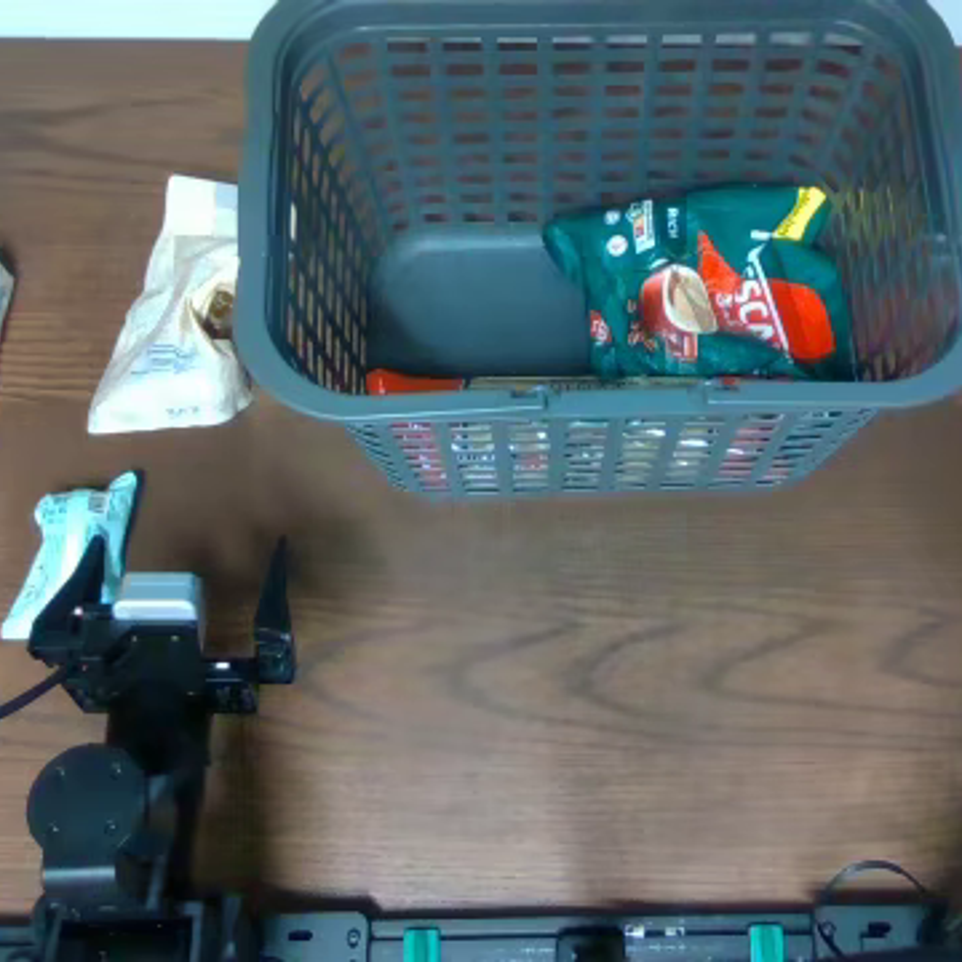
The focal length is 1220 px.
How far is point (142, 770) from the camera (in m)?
0.59
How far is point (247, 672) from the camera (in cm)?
68.9
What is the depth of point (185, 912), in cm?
63.5
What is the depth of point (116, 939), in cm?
62.5
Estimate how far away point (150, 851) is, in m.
0.61
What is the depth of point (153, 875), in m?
0.62
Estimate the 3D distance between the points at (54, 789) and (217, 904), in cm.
15.0
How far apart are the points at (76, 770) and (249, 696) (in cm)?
13.4
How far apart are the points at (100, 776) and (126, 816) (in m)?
0.03
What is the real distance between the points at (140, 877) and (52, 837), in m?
0.05
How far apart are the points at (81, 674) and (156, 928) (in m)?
0.14
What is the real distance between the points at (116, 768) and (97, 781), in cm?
1.0
